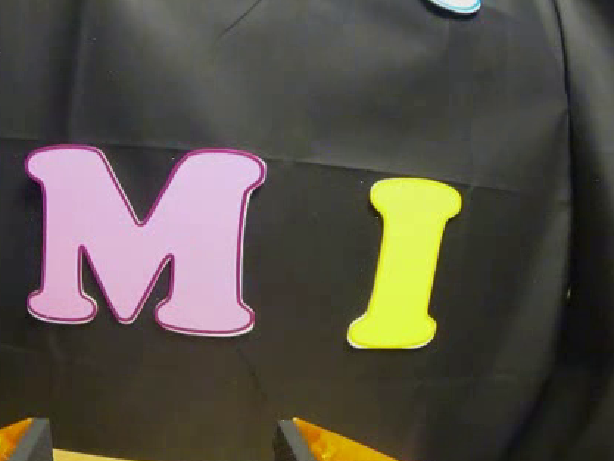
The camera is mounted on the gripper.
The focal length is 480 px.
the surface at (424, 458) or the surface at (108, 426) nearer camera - The surface at (108, 426)
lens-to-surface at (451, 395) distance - 28.3 in
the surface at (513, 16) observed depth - 24.3 in
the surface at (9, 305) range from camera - 21.0 in
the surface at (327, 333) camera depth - 25.2 in
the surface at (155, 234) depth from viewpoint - 22.1 in
